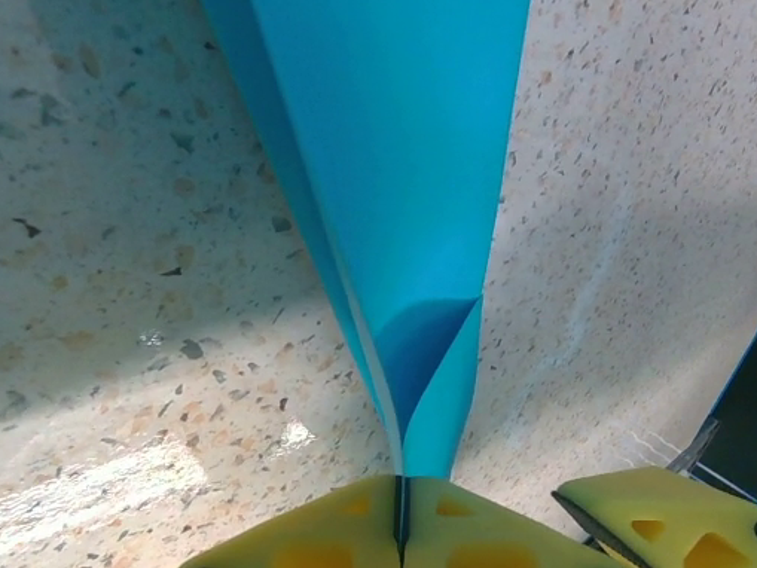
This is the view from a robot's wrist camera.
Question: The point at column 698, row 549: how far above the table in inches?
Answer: It's 2.9 inches up.

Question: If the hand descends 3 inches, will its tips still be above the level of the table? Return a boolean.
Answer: False.

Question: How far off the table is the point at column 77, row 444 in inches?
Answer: It's 0.0 inches up.

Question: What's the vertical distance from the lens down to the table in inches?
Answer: It's 3.1 inches up.

